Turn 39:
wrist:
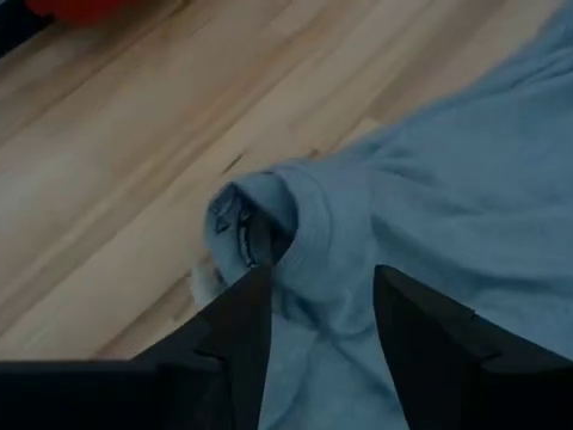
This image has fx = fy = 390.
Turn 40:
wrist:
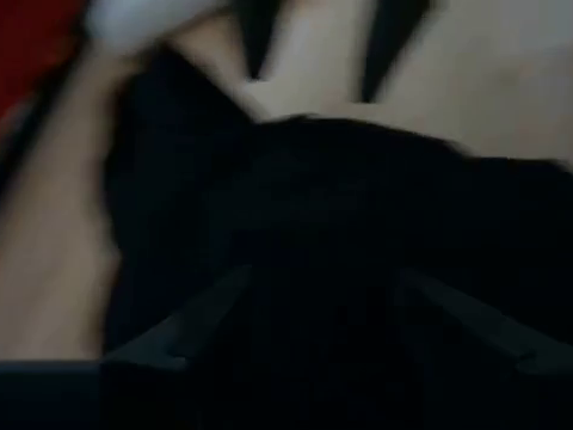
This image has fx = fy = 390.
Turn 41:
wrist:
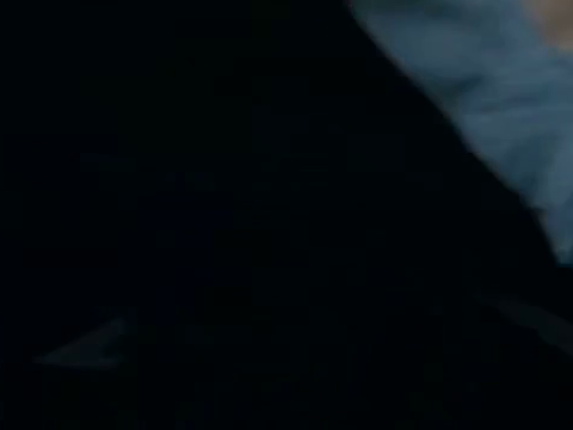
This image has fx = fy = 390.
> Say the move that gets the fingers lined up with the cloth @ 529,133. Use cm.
right: 8.5 cm, up: 3.5 cm
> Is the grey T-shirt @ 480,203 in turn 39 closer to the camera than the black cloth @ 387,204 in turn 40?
no
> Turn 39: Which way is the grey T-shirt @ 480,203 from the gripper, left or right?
right
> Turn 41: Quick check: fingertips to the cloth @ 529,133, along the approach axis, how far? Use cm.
6.0 cm
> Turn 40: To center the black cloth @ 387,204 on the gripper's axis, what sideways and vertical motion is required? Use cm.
right: 2.8 cm, up: 0.6 cm
